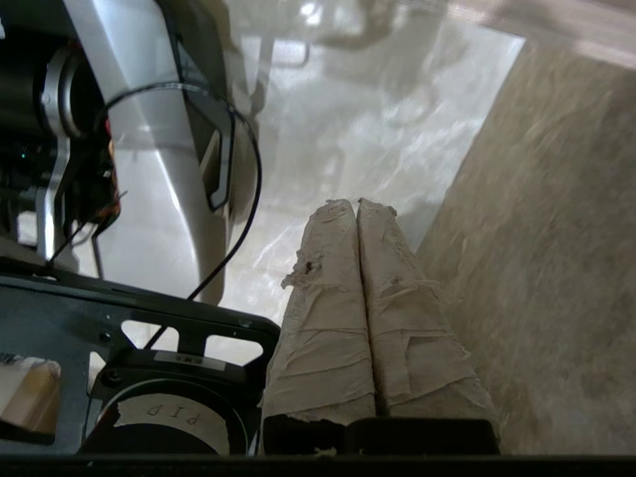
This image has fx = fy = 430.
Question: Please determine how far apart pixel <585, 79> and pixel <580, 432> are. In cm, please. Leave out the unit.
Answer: 34.8

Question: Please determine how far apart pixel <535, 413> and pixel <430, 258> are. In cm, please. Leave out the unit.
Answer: 40.1

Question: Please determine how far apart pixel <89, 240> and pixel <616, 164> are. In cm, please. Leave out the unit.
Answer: 64.4

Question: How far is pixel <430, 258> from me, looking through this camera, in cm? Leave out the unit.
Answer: 79.9

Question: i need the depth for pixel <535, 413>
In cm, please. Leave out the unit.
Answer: 42.2

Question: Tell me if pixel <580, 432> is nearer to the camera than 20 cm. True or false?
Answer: False

